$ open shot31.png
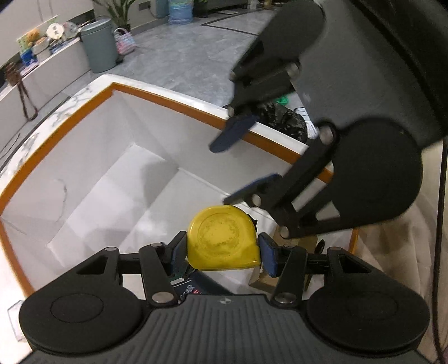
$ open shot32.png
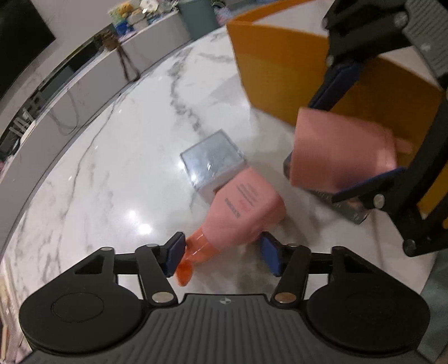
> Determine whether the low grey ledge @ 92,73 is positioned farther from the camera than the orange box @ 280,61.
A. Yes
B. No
A. Yes
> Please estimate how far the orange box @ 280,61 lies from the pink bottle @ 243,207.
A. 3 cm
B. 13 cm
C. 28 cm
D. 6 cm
B. 13 cm
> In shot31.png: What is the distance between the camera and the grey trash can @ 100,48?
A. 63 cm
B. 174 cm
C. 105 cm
C. 105 cm
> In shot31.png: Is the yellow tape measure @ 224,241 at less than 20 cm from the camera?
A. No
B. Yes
B. Yes
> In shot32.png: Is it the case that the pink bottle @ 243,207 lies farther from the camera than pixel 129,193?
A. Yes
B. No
B. No
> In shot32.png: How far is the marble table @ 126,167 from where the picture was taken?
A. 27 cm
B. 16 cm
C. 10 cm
A. 27 cm
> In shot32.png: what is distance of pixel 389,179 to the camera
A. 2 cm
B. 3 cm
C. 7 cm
C. 7 cm
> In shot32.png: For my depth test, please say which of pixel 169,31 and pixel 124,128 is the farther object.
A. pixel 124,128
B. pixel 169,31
B. pixel 169,31
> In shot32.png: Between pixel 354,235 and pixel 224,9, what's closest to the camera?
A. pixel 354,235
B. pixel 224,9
A. pixel 354,235
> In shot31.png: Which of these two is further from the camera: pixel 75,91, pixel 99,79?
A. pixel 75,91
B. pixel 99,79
A. pixel 75,91
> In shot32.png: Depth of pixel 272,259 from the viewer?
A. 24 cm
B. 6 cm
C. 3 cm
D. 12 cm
D. 12 cm
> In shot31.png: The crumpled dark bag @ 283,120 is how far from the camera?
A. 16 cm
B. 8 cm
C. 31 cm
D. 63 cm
D. 63 cm
